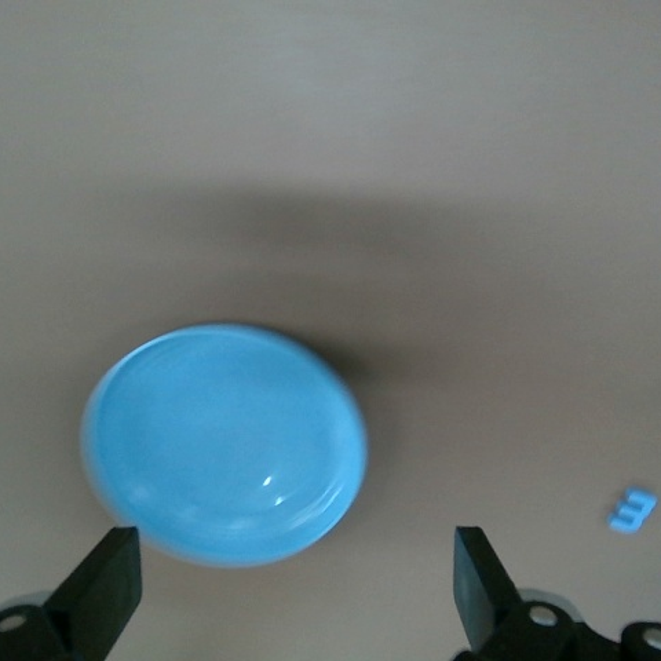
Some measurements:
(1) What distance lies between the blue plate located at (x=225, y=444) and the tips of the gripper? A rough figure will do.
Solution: 0.25 m
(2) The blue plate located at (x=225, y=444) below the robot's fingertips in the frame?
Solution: no
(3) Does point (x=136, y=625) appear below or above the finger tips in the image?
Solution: below
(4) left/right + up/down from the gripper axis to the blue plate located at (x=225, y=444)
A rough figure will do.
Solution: left: 0.07 m, down: 0.04 m
